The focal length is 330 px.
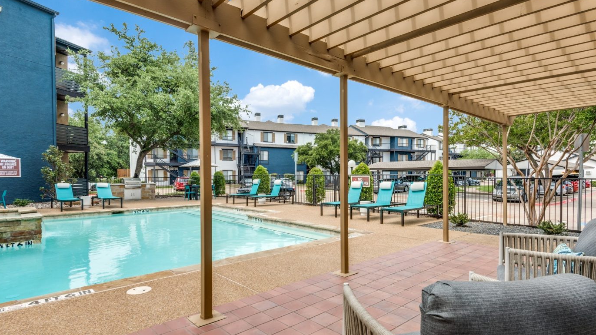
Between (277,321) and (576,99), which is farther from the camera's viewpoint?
(576,99)

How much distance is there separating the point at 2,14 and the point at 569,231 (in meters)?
18.5

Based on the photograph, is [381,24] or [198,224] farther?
[198,224]

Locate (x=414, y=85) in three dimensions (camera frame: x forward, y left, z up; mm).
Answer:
(4694, -1693, 1189)

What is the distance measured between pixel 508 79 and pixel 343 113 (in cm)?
261

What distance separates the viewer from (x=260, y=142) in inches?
1408

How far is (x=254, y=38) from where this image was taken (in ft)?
9.71

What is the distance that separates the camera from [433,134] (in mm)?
50243

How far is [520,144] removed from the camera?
27.8 feet

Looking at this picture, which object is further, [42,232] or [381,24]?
[42,232]

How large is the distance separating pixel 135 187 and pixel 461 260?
14.1 meters

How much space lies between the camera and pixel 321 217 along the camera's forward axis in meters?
8.79

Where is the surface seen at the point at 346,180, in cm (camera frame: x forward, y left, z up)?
(393, -59, -16)

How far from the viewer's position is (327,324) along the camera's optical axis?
259cm

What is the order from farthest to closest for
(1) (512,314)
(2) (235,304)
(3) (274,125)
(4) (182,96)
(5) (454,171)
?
(3) (274,125)
(5) (454,171)
(4) (182,96)
(2) (235,304)
(1) (512,314)

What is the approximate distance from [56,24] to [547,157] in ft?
71.2

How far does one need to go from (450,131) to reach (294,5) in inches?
339

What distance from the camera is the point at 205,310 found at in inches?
107

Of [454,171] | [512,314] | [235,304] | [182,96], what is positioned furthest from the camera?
[454,171]

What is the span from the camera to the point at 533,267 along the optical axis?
7.22 ft

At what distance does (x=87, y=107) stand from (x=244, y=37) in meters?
14.2

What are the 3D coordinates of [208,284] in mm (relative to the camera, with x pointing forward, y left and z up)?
(2748, 734, -965)

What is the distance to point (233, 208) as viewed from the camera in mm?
11483
